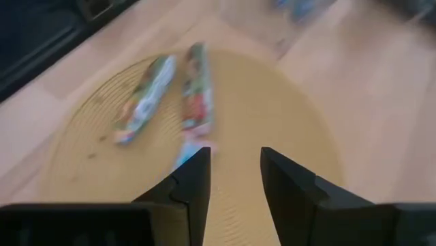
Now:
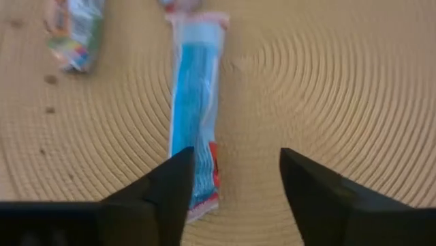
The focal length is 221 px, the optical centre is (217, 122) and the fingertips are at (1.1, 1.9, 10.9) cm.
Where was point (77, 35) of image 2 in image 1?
[131, 126]
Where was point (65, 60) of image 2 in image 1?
[118, 137]
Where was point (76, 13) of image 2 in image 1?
[137, 115]
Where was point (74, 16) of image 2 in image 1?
[135, 116]
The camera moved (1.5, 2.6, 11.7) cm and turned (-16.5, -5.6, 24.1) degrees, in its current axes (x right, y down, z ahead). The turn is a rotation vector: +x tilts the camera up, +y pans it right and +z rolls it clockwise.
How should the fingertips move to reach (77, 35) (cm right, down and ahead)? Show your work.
Same point in image 1: (131, 126)
Lens distortion: small
Corrected for the turn = (131, 126) rotated by (16.5, 5.6, -24.1) degrees = (149, 94)
Parallax in x = 149 - 77 = 72 px
Pixels from centre = 149 - 217 = -68 px
Depth = (focal length · move right - pixels from centre · move ahead) / parallax = (221 · 1.5 - (-68) · 11.7) / 72 = (331.5 - (-795.6)) / 72 = 1127.1 / 72 = 15.7 cm
Right of the camera ≈ -10.1 cm
Down from the camera ≈ -6.2 cm
Offset = (right, down, depth) - fingertips = (-10.1, -6.2, 15.7) - (1.1, 1.9, 10.9) = (-11.2, -8.1, 4.8) cm
Between the fingers? no
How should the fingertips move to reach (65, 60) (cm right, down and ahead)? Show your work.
Same point in image 1: (118, 137)
Lens distortion: small
Corrected for the turn = (118, 137) rotated by (16.5, 5.6, -24.1) degrees = (144, 109)
Parallax in x = 144 - 65 = 79 px
Pixels from centre = 144 - 217 = -73 px
Depth = (focal length · move right - pixels from centre · move ahead) / parallax = (221 · 1.5 - (-73) · 11.7) / 79 = (331.5 - (-854.1)) / 79 = 1185.6 / 79 = 15.0 cm
Right of the camera = (x - centre x) · depth / focal length = (65 - 217) · 15.0 / 221 = -10.3 cm
Down from the camera = (y - centre y) · depth / focal length = (60 - 122) · 15.0 / 221 = -4.2 cm
Offset = (right, down, depth) - fingertips = (-10.3, -4.2, 15.0) - (1.1, 1.9, 10.9) = (-11.4, -6.1, 4.1) cm
Between the fingers? no
